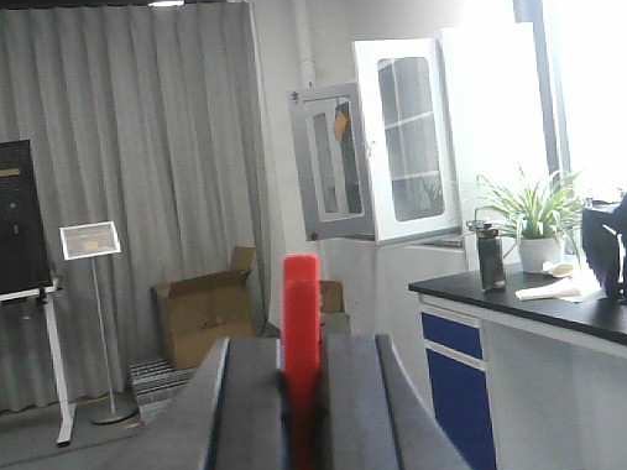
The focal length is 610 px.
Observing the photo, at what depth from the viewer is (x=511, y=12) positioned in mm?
3060

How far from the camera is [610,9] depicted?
2.56 meters

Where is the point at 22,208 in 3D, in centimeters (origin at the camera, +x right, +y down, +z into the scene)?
(-151.2, -13.8, 316.4)

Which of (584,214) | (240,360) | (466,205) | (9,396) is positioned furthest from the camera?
(9,396)

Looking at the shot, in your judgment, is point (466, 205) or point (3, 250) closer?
point (466, 205)

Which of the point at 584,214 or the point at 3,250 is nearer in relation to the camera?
the point at 584,214

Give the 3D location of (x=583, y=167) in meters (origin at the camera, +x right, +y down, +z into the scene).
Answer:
(1.160, -0.291, 2.673)

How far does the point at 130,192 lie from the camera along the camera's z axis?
13.191ft

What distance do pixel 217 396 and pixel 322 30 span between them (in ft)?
14.51

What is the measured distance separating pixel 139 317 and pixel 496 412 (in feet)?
8.91

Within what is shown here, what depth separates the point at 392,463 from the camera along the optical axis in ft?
0.25

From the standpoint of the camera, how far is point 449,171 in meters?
2.48

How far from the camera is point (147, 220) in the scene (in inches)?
160.42

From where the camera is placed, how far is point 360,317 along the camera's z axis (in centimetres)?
371.6

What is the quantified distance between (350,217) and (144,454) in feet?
10.48

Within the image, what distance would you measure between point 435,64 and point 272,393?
99.22 inches

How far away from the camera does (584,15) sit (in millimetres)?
2690

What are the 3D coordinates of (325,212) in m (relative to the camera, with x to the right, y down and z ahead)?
(0.065, -0.122, 3.271)

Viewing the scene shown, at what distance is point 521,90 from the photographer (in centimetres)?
257.0

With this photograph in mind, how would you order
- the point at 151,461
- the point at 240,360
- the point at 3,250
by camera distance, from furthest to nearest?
the point at 3,250 > the point at 240,360 > the point at 151,461

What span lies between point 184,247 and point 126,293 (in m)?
0.48

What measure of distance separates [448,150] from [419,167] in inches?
5.62

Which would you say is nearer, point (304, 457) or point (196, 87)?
point (304, 457)
